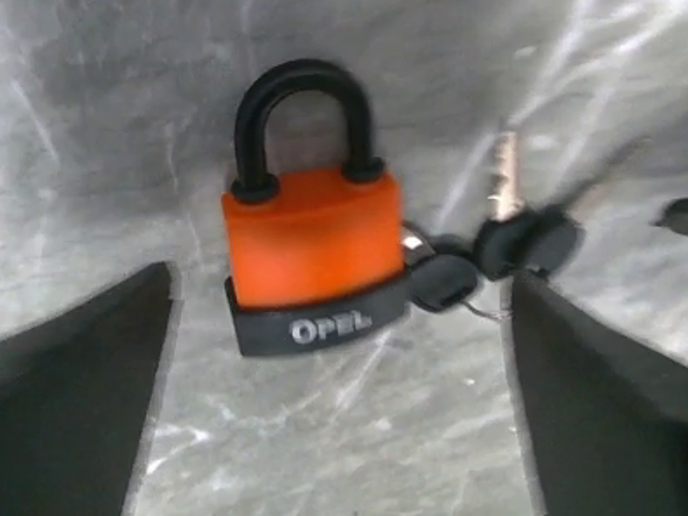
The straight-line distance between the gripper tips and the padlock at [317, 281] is 0.014 m.
